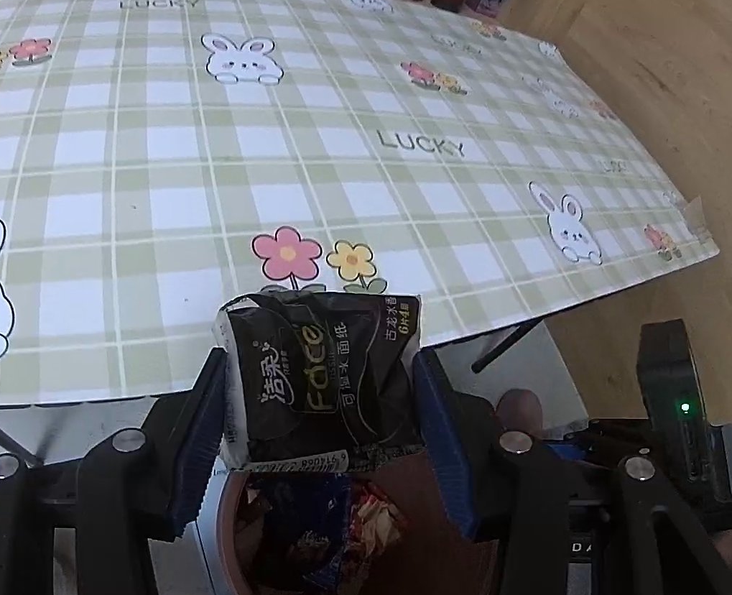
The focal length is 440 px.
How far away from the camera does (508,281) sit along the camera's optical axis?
1.037ft

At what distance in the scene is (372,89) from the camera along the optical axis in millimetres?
396

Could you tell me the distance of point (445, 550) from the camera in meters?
0.421

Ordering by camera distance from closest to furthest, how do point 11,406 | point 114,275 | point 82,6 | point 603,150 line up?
point 11,406 → point 114,275 → point 82,6 → point 603,150

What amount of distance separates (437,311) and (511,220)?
0.135 metres

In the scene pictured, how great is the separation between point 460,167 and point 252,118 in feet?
0.603

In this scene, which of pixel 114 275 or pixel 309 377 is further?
pixel 114 275

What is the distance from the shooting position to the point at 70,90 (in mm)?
258

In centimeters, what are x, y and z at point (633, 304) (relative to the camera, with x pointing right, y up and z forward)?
(56.3, -3.1, 81.0)

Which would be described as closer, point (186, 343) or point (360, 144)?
point (186, 343)

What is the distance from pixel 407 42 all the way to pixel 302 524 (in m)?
0.595

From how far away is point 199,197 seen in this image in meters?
0.253

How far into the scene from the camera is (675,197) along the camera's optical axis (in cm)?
59.5

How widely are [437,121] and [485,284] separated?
7.47 inches

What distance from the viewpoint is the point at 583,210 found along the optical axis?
16.61 inches

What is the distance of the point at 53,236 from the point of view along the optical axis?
7.92 inches

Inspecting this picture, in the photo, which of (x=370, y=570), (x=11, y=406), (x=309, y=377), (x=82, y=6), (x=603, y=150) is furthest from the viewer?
(x=603, y=150)

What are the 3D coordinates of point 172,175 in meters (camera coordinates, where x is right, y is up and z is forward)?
(-0.123, 0.076, 0.254)

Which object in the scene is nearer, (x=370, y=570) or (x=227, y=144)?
(x=227, y=144)

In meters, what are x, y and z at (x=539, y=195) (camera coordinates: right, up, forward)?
(0.170, 0.094, 0.400)

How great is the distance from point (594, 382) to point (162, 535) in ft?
3.405

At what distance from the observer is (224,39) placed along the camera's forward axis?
0.361 metres

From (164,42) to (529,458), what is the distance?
42.4cm
